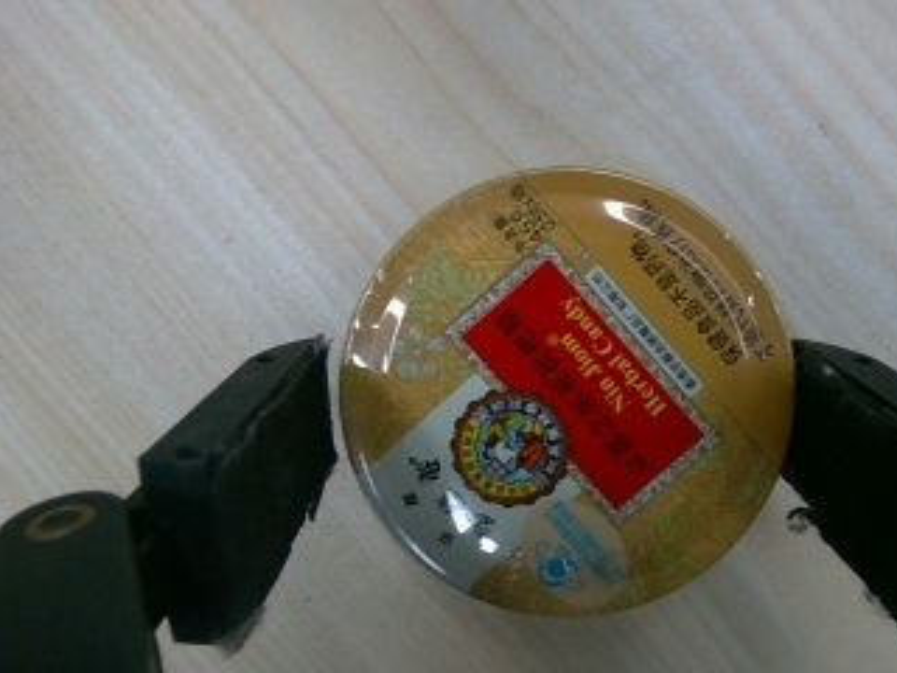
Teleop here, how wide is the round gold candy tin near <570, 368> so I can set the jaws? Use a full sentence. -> A grasp on the round gold candy tin near <570, 368> requires a jaw opening of about 0.058 metres.
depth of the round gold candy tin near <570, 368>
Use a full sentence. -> From the lens, the round gold candy tin near <570, 368> is about 0.088 metres away.
